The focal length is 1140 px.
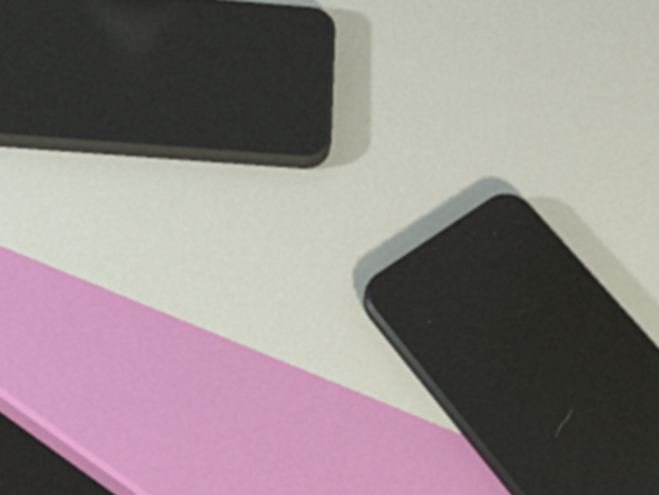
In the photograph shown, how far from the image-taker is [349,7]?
45.4cm

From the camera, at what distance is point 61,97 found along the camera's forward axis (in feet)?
1.357

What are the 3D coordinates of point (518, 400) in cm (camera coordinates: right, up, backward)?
(6.3, -5.1, -37.9)

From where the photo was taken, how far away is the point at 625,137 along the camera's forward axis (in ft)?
1.439

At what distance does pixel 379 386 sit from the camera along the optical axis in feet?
1.264

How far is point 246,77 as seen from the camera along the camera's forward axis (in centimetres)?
42.5

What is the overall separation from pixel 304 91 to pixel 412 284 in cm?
8.6

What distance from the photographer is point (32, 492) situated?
1214mm

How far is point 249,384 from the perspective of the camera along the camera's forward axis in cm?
38.2

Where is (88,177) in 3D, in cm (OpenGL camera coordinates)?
(-8.7, 2.5, -41.0)

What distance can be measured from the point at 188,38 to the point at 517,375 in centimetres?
17.5

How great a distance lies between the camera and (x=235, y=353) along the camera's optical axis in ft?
1.267

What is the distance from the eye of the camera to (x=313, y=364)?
38.7 centimetres

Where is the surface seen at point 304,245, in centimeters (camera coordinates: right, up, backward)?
(-0.9, 0.1, -40.6)
